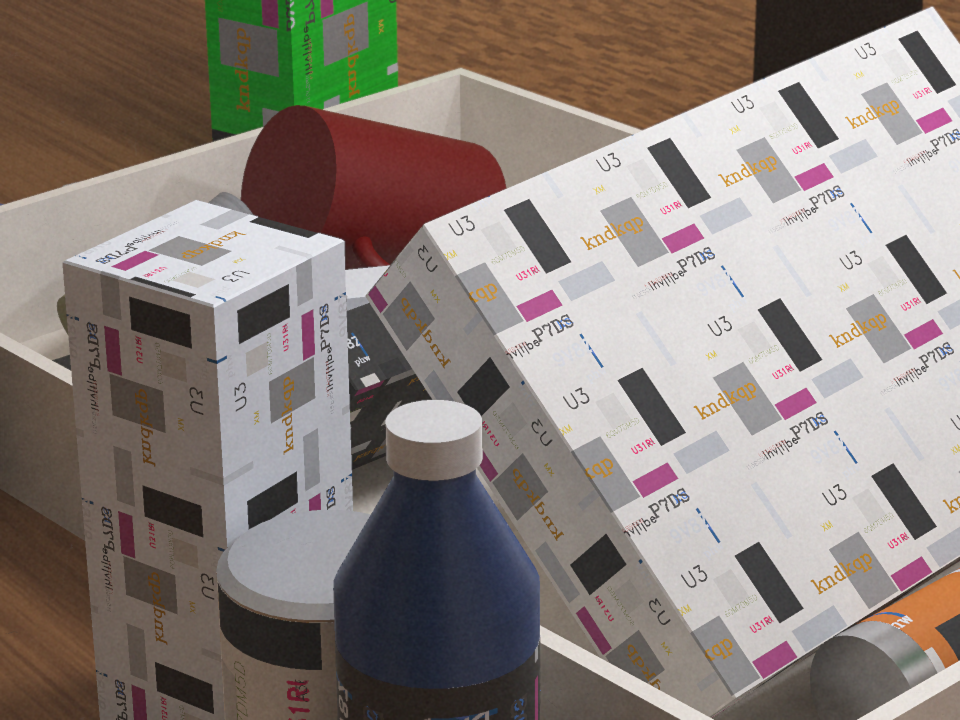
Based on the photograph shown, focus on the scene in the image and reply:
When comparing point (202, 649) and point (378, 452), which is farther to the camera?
point (378, 452)

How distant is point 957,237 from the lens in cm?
108.7

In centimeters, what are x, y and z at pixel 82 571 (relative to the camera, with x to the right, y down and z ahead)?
(-16.9, 9.0, 111.0)

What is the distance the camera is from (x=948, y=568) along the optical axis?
3.611ft

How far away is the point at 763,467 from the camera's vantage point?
98.5 centimetres

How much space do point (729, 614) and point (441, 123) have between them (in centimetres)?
58.2

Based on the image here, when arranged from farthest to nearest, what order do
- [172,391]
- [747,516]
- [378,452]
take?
[378,452] > [747,516] > [172,391]

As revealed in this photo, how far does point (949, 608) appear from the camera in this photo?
969mm

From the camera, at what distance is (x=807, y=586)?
968 millimetres

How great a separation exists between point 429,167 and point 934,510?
388 millimetres

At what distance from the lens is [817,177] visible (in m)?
1.068

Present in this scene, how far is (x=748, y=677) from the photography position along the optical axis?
36.91 inches

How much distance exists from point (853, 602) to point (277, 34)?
0.615 metres

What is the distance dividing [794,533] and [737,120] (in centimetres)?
18.5

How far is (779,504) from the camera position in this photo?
3.217 feet

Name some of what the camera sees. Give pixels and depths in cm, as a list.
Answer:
- box (197, 430): 90.1 cm
- bottle (436, 587): 80.5 cm

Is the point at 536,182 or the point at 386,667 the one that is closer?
the point at 386,667

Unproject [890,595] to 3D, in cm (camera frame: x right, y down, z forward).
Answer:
(15.5, 8.9, 98.3)
